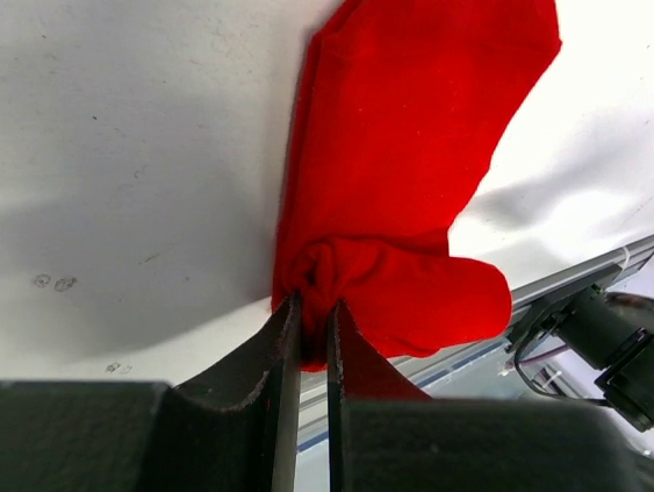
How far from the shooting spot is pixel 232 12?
0.288 feet

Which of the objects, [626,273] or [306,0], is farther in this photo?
[626,273]

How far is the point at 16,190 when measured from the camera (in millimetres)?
86

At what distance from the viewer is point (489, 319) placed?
17.4 centimetres

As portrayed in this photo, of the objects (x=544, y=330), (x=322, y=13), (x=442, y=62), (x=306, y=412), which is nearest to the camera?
(x=322, y=13)

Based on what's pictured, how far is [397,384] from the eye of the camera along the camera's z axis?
0.080 meters

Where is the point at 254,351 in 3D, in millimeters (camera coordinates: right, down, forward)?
(-15, 22, 96)

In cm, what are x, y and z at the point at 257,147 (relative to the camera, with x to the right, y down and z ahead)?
(-1.7, -2.4, 11.2)

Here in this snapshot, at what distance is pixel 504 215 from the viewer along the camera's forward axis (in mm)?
234

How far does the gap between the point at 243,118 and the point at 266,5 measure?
0.024m

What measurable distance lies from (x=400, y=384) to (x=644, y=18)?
0.636 ft

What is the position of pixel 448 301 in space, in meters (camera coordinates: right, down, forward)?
(0.046, 0.021, 0.169)

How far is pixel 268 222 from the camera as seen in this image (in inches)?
5.22

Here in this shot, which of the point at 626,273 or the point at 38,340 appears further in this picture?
the point at 626,273

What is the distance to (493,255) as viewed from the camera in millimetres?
262

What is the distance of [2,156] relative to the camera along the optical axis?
0.081 m

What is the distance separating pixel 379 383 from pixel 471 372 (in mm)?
369

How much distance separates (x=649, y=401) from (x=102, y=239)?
1.477ft

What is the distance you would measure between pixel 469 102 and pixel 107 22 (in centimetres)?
10.0

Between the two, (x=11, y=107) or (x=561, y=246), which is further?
(x=561, y=246)

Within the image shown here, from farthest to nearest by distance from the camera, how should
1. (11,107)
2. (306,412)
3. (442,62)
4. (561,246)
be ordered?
1. (561,246)
2. (306,412)
3. (442,62)
4. (11,107)

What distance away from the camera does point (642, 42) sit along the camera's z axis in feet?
0.642

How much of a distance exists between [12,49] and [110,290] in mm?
60
